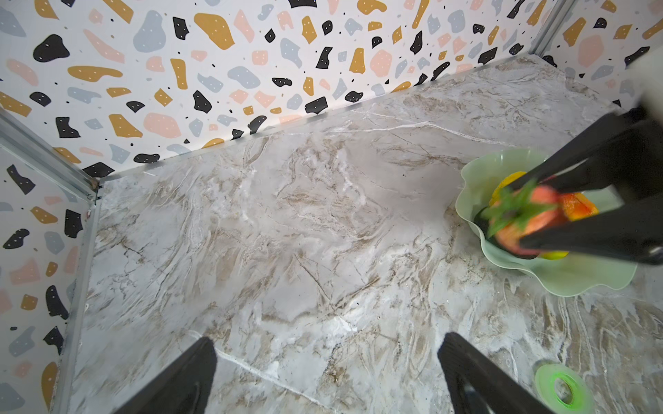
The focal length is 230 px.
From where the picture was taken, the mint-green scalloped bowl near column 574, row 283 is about 29.0 centimeters away.
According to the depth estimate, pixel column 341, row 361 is 30.3 centimeters from the camera.
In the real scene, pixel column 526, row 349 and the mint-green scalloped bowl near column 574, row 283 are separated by 9.8 centimeters, point to point.
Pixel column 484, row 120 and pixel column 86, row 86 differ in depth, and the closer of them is pixel column 86, row 86.
